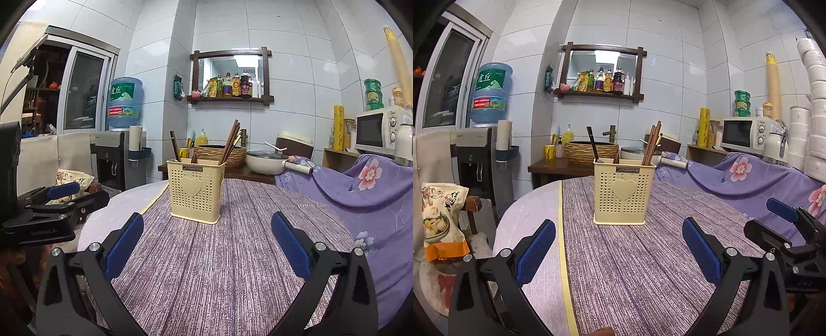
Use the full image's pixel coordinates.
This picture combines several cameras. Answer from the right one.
Estimate how far from the lens the yellow strip near column 561, row 233 is. (in cm) Just the number.
32.1
Need to know if the microwave near column 745, row 134 is further from the camera than the purple flowered cloth near column 749, row 179.
yes
How much farther from the viewer is the cream perforated utensil basket near column 623, row 192 than the round table near column 632, row 271 (cm)? Just the number.
12.6
At what distance from the camera does point column 609, row 88 appear (cm)? Just the number.
117.2
Quick one: depth of the dark utensil handle near column 593, row 143 (cm)? Just the number.
37.7
Find the distance between the microwave near column 745, row 134 and the round table near column 632, row 271. (in cm) Just the number.
109.9
